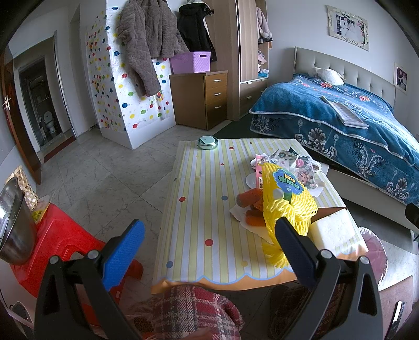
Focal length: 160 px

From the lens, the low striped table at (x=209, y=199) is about 36.4cm away.
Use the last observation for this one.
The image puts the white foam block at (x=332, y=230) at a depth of 22.9cm.
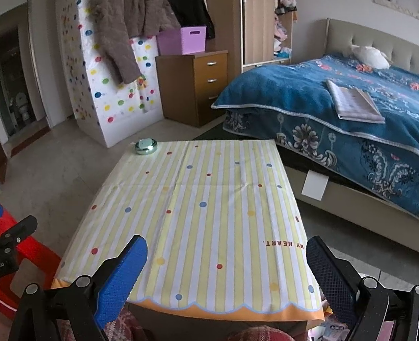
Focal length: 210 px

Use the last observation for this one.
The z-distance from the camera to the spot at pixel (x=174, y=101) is 167.4cm.
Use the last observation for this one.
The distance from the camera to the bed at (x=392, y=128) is 40.5cm.
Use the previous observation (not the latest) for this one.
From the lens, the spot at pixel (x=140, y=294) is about 53.6cm away.
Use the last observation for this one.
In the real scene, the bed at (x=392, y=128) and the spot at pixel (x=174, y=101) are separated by 156.8cm, point to point.
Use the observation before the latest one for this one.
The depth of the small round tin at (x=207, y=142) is 52.1cm.
